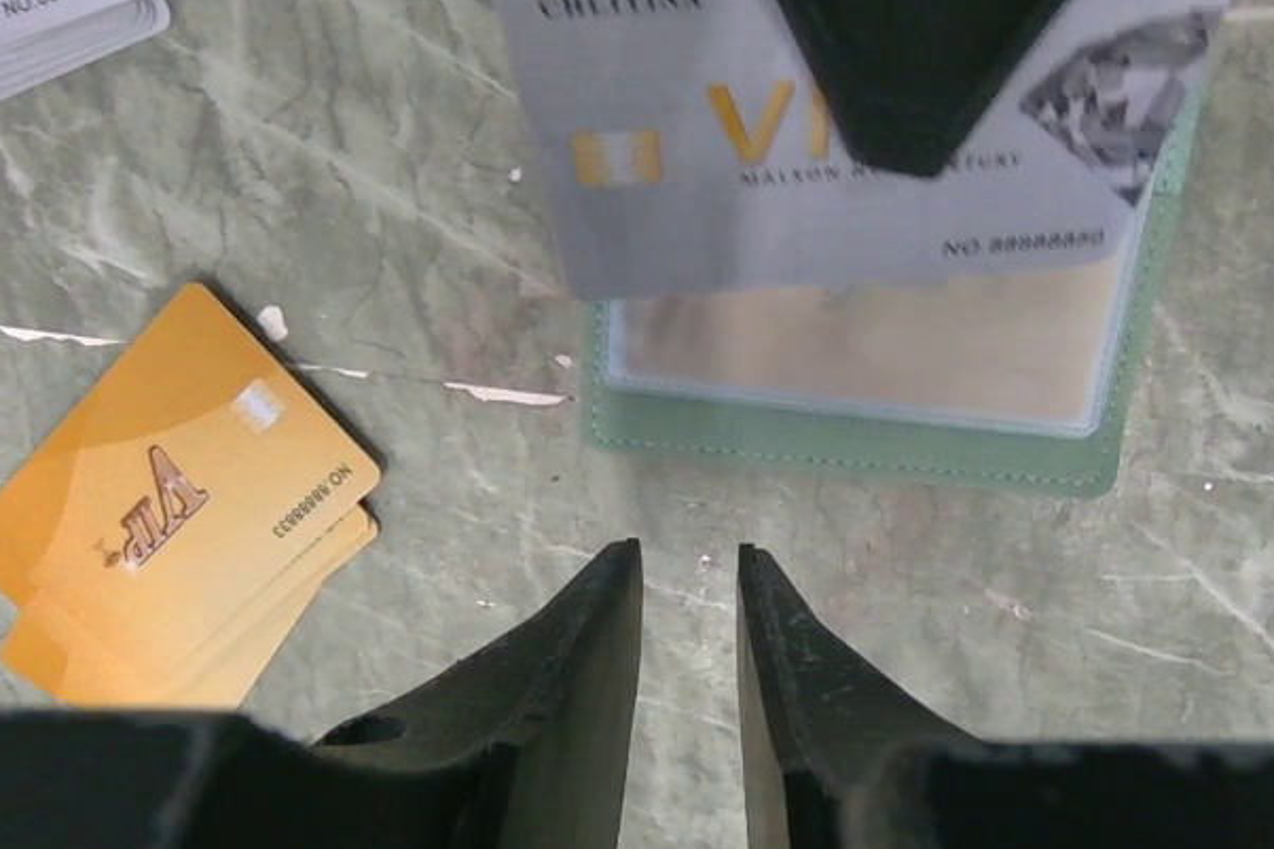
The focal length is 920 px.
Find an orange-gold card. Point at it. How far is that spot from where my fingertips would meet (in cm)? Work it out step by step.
Where the fingertips would meet: pixel (688, 566), depth ≈ 14.9 cm
Orange-gold card: pixel (189, 479), depth ≈ 19.5 cm
Ahead = object depth − fingertip depth = 19.5 − 14.9 = 4.6 cm
Right of the fingertips ≈ -10.9 cm
Down from the fingertips ≈ -1.3 cm
Distance = √(ahead² + right² + down²) = √(4.6² + (-10.9)² + (-1.3)²) = 11.9 cm
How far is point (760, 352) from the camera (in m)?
0.179
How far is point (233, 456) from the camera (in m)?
0.193
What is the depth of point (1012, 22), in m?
0.098
